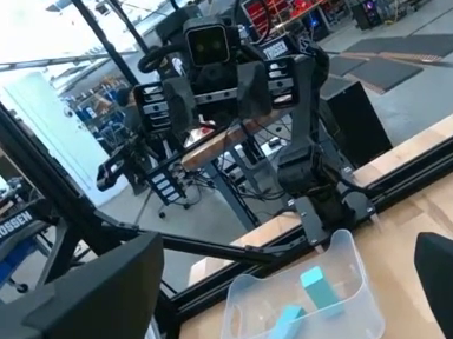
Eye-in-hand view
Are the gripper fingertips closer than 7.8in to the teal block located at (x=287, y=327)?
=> No.
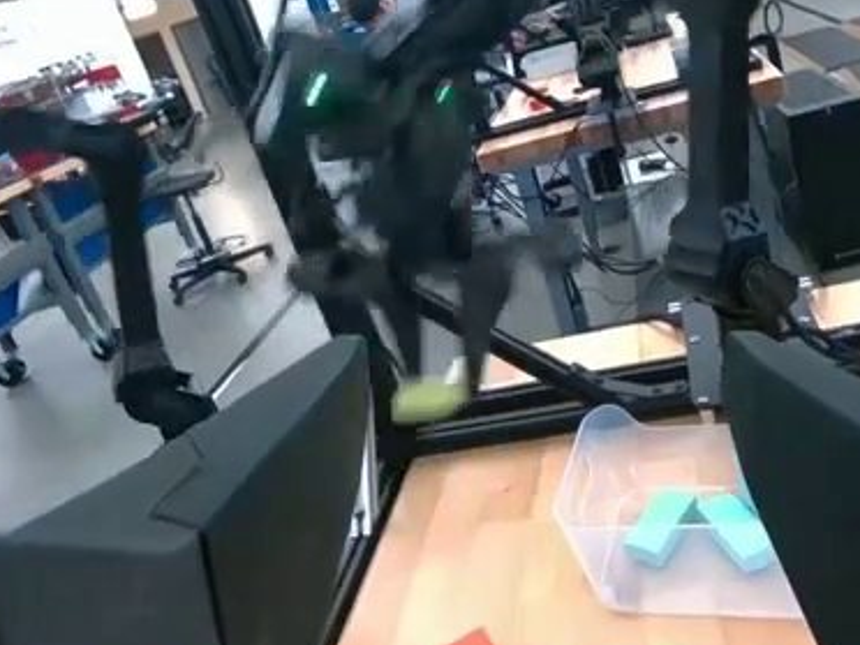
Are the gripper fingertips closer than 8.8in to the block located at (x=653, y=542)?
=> No.
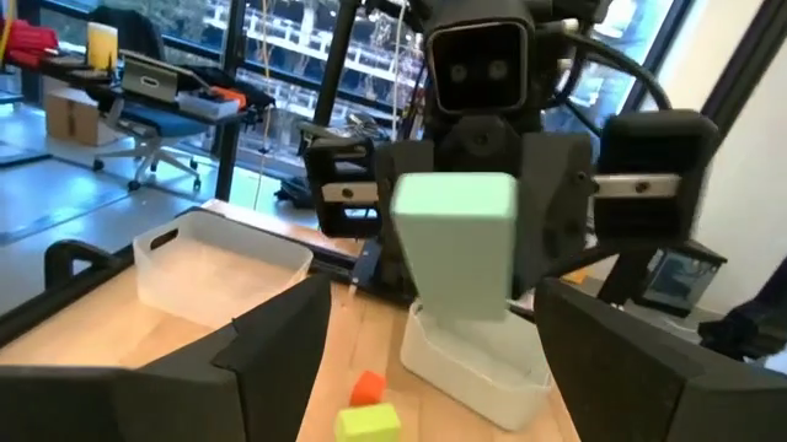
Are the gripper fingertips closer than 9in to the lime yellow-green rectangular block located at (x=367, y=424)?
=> No.
